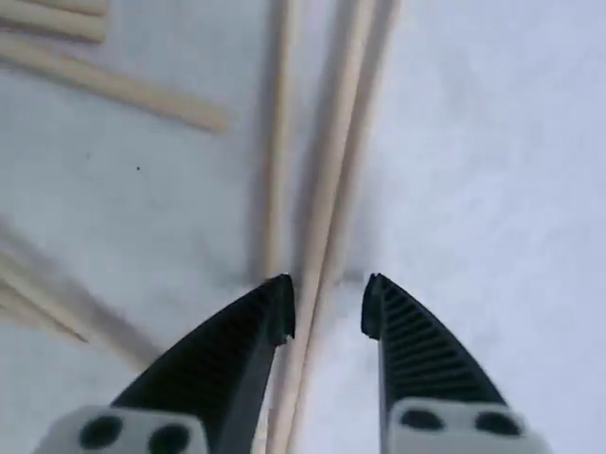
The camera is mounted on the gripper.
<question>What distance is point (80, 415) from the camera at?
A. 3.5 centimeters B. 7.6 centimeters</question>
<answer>B</answer>
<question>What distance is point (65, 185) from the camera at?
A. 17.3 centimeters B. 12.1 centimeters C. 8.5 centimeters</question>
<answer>B</answer>
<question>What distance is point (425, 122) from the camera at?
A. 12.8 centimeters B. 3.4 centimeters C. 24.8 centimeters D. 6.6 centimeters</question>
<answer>A</answer>
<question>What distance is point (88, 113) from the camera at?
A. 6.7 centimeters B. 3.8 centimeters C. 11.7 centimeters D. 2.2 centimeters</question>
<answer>C</answer>
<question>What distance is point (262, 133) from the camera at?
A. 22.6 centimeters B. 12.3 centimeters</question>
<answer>B</answer>
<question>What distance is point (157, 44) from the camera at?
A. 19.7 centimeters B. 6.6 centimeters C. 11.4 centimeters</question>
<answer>C</answer>
